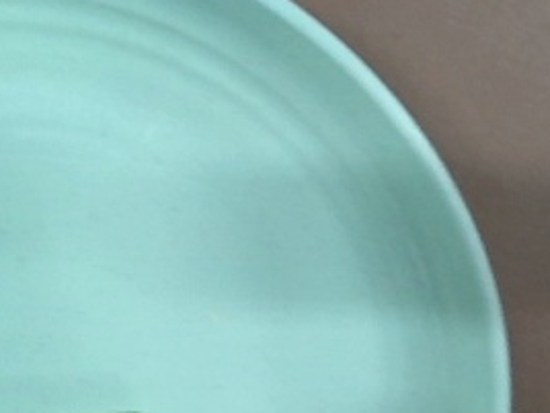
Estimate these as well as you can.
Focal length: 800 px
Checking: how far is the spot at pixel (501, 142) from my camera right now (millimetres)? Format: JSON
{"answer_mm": 171}
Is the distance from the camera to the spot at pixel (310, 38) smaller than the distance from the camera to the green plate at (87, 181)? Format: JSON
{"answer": true}
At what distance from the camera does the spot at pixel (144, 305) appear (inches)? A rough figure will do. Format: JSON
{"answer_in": 7}
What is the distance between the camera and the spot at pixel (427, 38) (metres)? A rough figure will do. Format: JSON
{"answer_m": 0.17}
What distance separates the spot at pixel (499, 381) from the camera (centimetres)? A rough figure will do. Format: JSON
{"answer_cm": 15}
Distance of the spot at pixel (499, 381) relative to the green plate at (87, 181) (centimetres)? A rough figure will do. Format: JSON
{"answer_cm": 9}
